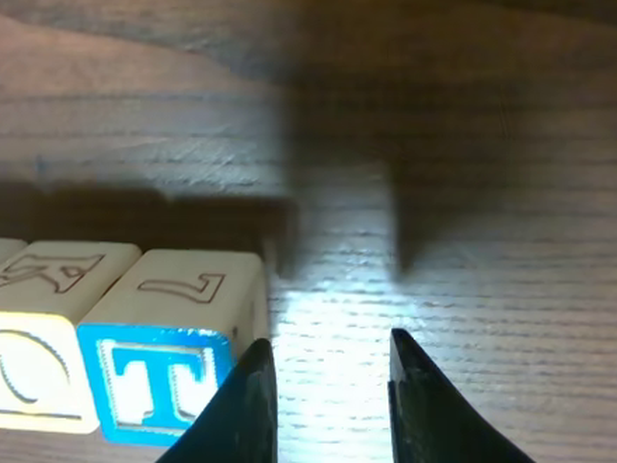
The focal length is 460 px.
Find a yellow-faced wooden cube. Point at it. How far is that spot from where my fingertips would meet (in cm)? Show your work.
Where the fingertips would meet: at (318, 375), depth ~ 9.5 cm
Yellow-faced wooden cube: at (4, 324), depth ~ 8.6 cm
Forward = object depth - fingertip depth = 8.6 - 9.5 = -0.9 cm
Right of the fingertips ~ -6.0 cm
Down from the fingertips ~ -1.3 cm
Distance = sqrt(forward**2 + right**2 + down**2) = sqrt((-0.9)**2 + (-6.0)**2 + (-1.3)**2) = 6.2 cm
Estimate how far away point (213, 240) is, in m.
0.109
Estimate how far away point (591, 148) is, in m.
0.093
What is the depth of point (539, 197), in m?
0.098
